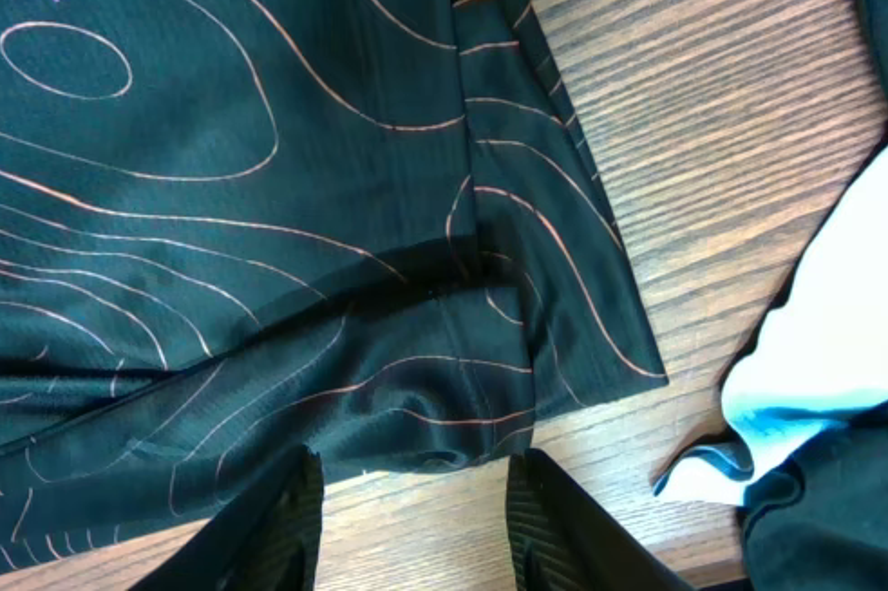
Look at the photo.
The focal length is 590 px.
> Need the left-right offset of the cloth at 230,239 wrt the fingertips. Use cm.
Left 5 cm
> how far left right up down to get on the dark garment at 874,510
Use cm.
Right 17 cm, down 10 cm
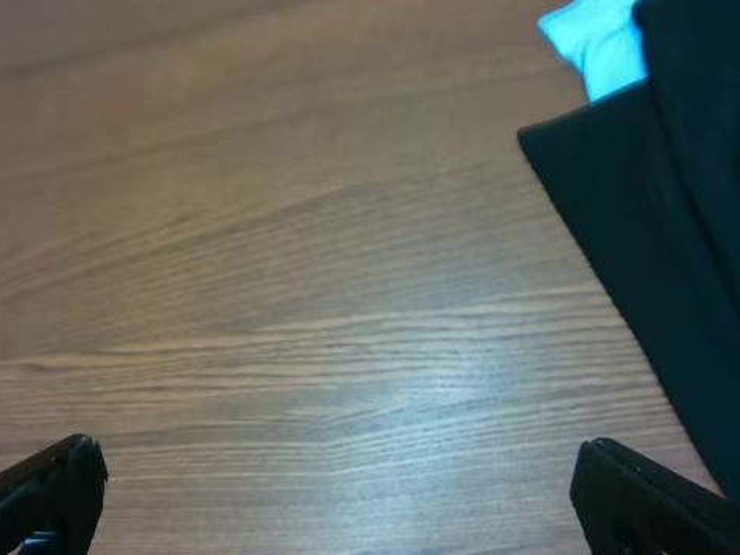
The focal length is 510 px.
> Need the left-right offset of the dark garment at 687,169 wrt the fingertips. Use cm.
Right 25 cm
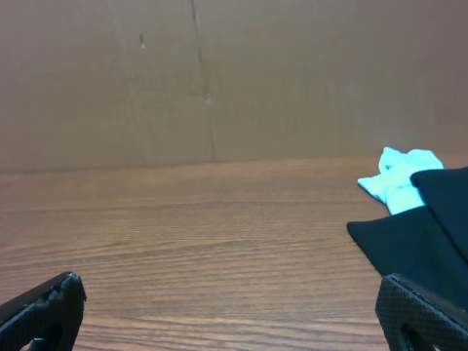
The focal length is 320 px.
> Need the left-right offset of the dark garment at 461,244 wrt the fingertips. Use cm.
Right 24 cm
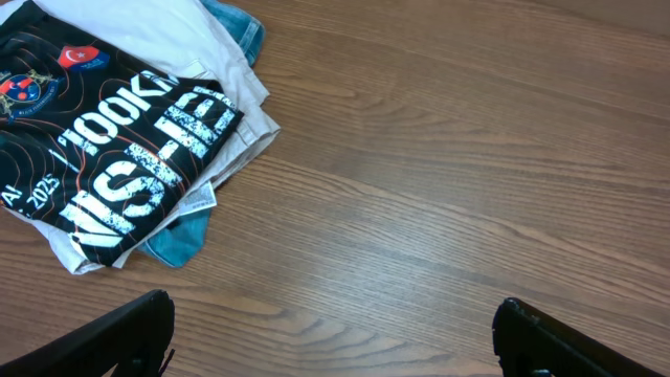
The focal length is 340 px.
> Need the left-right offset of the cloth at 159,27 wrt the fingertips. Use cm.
Left 18 cm
